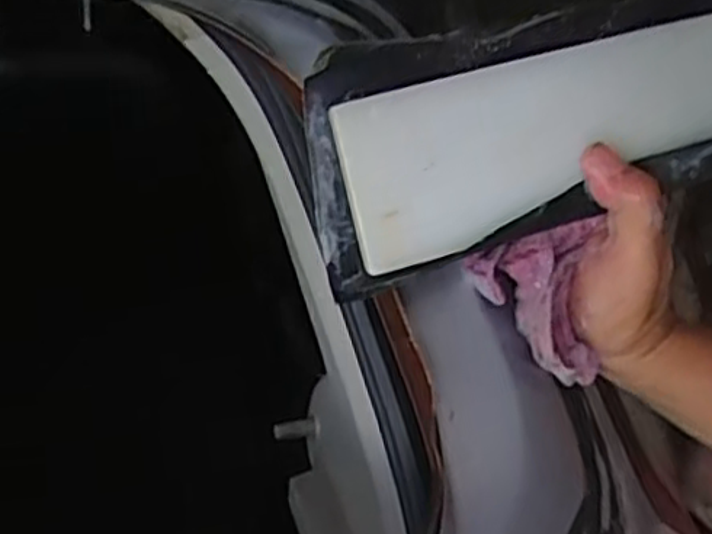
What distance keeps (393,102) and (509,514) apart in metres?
0.19

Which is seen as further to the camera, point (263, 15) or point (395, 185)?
point (263, 15)

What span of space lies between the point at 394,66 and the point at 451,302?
4.72 inches

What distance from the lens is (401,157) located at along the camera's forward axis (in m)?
0.40

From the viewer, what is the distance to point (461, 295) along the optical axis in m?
0.44

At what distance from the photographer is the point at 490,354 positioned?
444 mm

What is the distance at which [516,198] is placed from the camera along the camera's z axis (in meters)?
0.41

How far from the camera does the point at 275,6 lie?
446 mm

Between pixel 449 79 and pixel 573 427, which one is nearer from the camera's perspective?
pixel 449 79

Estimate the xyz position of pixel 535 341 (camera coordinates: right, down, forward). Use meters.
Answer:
(0.087, 0.036, 0.437)

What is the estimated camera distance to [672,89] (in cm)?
42.2

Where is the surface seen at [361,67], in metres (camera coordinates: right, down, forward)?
(0.002, -0.088, 0.393)

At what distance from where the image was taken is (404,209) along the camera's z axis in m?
0.40

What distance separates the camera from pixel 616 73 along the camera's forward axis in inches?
16.38

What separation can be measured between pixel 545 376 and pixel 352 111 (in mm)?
165

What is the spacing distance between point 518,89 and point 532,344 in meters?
0.12

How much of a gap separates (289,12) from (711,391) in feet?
0.93

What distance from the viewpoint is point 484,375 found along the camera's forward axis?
1.455 ft

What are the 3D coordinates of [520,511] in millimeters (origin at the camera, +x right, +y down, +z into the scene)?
(75, 112, 414)

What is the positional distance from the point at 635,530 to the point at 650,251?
0.470 feet
